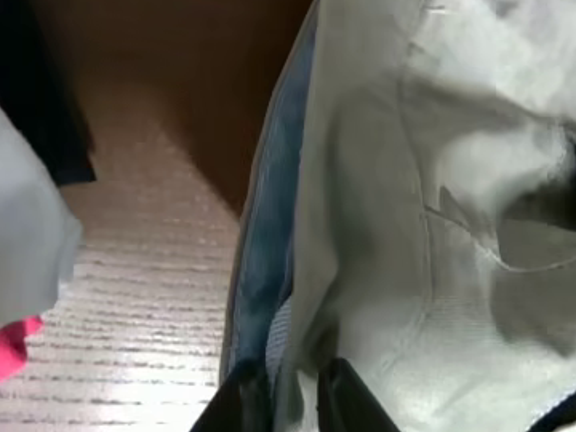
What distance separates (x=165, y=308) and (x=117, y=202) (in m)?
0.038

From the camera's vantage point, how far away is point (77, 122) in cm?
15.1

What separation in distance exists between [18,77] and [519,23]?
0.533 feet

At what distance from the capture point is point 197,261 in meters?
0.170

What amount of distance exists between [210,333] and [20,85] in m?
0.096

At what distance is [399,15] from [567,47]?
0.217ft

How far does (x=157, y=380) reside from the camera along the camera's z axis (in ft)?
0.572

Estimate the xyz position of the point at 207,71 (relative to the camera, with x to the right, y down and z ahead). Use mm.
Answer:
(-25, -45, 159)

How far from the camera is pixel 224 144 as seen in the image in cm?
16.5

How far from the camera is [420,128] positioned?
0.578ft

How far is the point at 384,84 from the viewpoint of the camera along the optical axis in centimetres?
17.3

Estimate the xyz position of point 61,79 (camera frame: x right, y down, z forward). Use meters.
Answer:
(-0.065, -0.039, 0.148)

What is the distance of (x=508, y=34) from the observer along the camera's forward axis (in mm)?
179

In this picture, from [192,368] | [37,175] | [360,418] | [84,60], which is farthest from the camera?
[192,368]

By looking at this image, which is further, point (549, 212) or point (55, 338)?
point (549, 212)

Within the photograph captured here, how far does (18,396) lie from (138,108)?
0.096 meters

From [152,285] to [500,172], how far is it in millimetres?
125

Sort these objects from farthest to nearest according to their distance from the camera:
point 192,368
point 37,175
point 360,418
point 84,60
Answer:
1. point 192,368
2. point 84,60
3. point 37,175
4. point 360,418

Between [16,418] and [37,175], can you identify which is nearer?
[37,175]

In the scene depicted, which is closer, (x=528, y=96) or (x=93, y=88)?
(x=93, y=88)

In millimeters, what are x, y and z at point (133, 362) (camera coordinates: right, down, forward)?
(-50, 47, 171)

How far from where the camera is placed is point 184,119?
16.0 centimetres

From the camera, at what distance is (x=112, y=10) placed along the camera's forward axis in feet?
0.484
